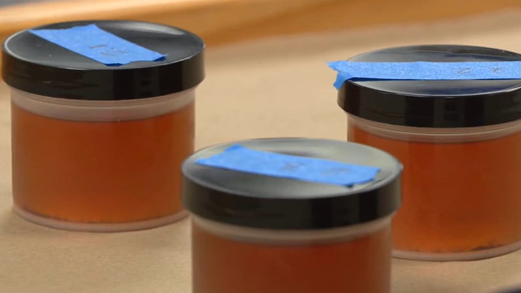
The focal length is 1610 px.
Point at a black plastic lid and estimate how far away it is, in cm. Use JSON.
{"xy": [292, 193], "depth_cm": 58.6}
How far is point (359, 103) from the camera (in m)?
0.706
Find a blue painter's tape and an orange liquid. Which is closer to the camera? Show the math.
Blue painter's tape: pixel (289, 166), depth ≈ 61.4 cm
Orange liquid: pixel (99, 166), depth ≈ 73.0 cm
Depths: 61.4 < 73.0
Answer: blue painter's tape
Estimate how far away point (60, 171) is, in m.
0.734
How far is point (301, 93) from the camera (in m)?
0.984
